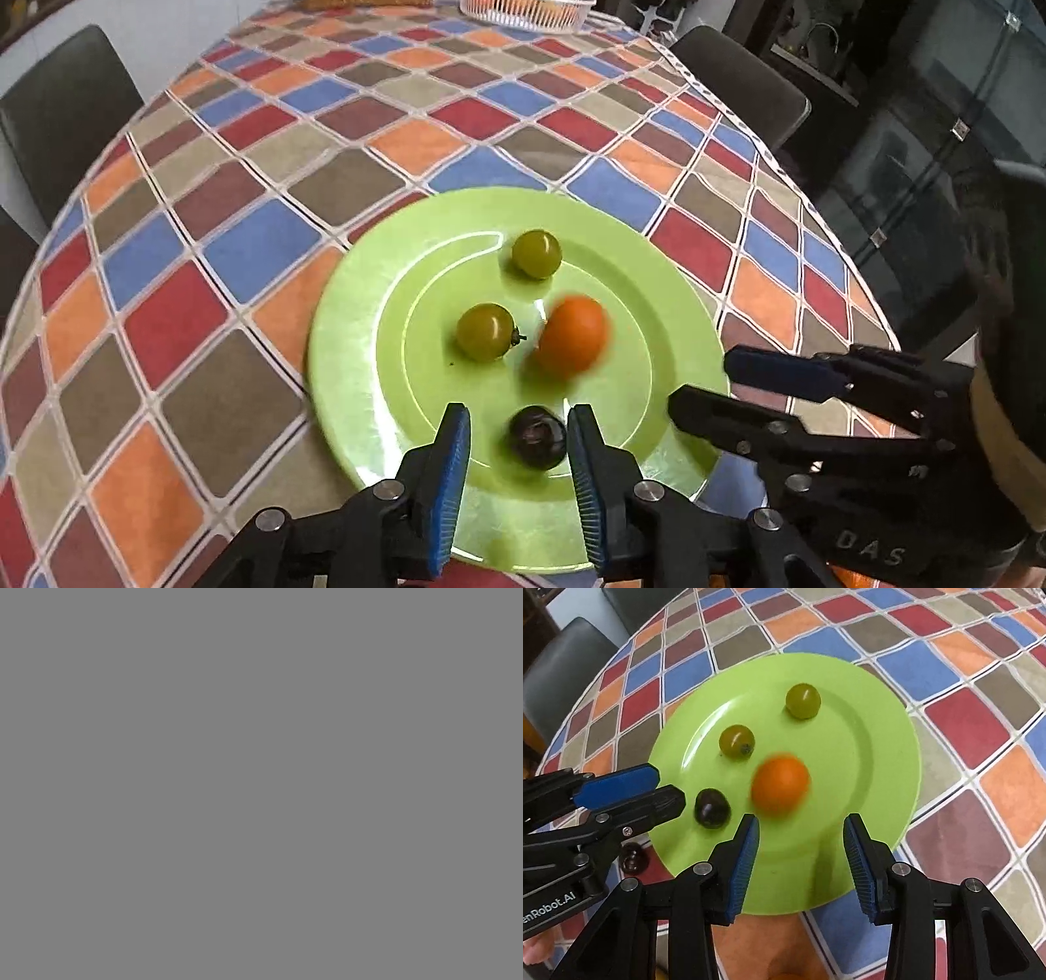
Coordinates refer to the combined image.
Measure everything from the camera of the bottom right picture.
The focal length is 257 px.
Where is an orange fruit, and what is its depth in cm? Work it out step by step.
Location: (781, 784)
Endpoints: (764, 814), (796, 757)
Span in pixels = √((796 - 764)² + (814 - 757)²) = 65 px
Physical span ≈ 4.2 cm
Depth = focal length × physical span / span in pixels = 257 × 4.2 / 65 = 16.6 cm
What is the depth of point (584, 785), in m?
0.106
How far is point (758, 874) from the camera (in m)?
0.147
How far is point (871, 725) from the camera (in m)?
0.188
